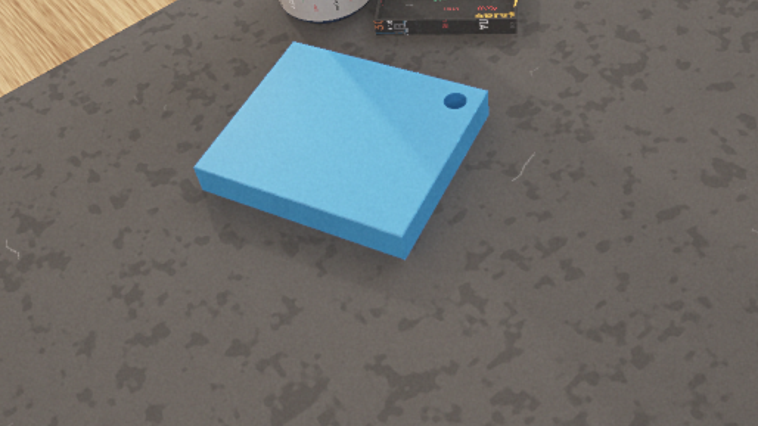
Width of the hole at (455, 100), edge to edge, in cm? 1 cm.
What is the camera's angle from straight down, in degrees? 39 deg.
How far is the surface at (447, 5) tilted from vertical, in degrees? 90 deg.
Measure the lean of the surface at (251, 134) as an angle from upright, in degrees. 90 deg.
